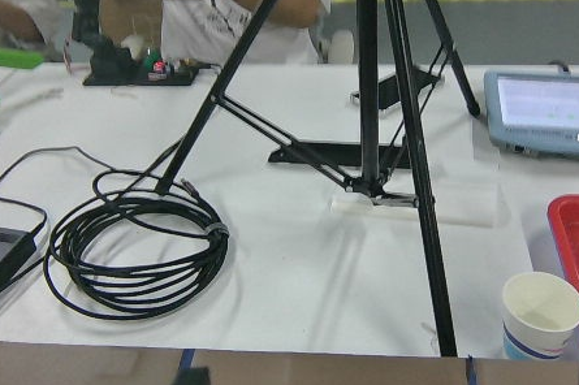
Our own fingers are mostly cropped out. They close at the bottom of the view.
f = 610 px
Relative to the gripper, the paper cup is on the right.
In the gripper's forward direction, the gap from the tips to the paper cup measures 0.367 metres.
